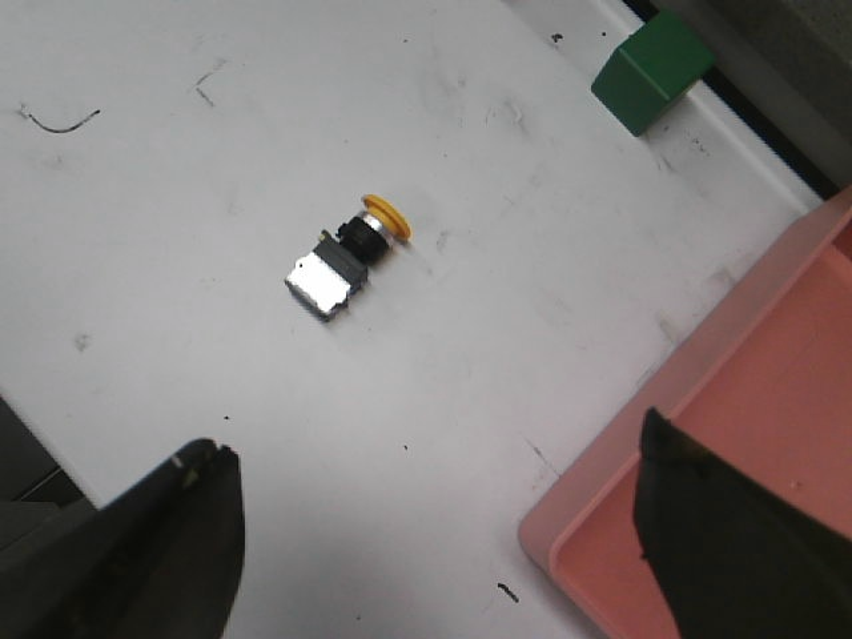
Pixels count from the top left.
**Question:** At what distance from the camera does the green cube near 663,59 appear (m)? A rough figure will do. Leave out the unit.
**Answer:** 0.41

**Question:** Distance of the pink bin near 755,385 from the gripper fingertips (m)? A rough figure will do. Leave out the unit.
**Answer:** 0.37

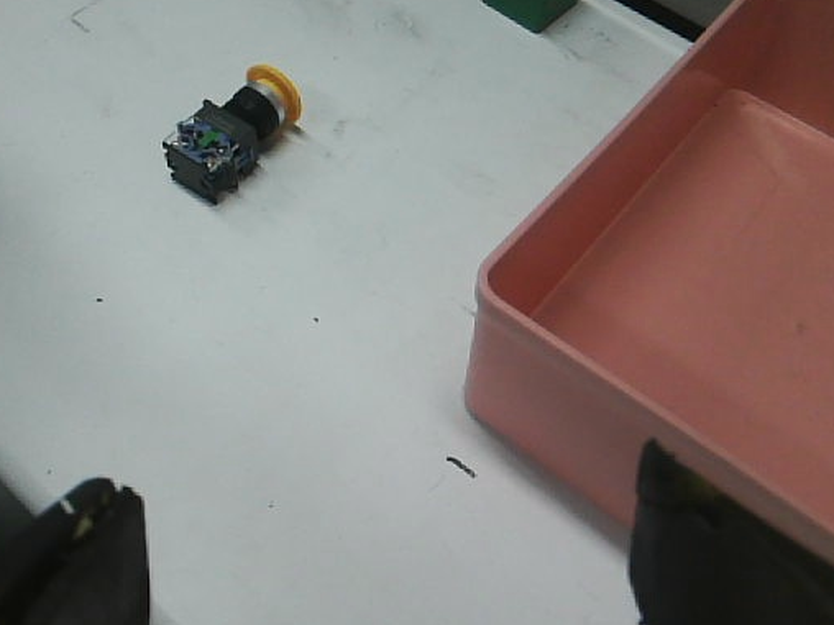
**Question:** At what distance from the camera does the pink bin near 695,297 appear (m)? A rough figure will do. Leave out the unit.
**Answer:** 0.42

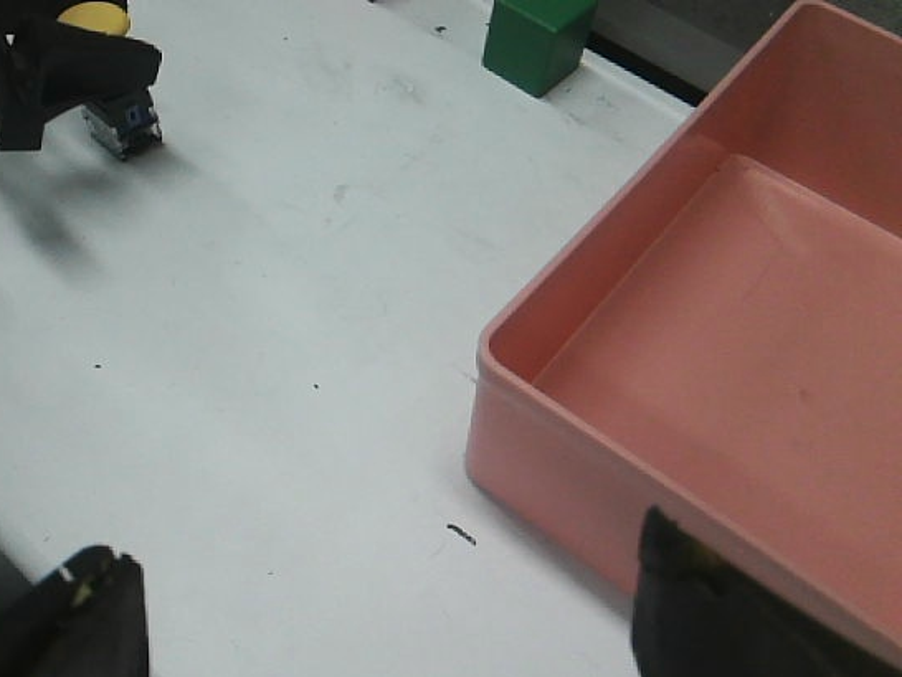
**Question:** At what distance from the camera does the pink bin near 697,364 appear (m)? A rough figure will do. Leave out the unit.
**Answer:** 0.42

